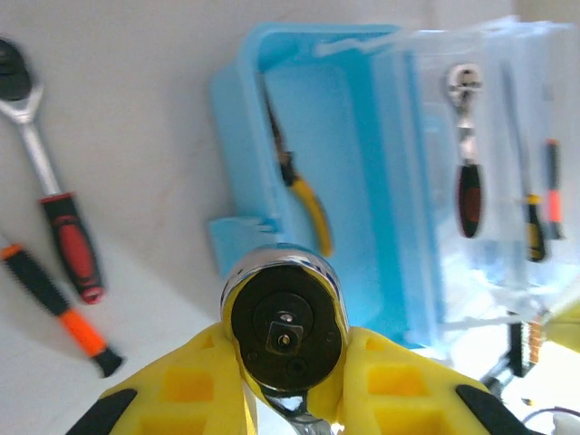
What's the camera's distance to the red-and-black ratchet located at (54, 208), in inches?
7.6 inches.

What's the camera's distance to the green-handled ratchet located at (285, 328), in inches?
3.1 inches.

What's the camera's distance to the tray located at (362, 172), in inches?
13.6 inches.

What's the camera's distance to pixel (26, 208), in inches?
7.8 inches.

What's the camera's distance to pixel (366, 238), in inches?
14.0 inches.

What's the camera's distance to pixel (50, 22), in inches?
7.8 inches.

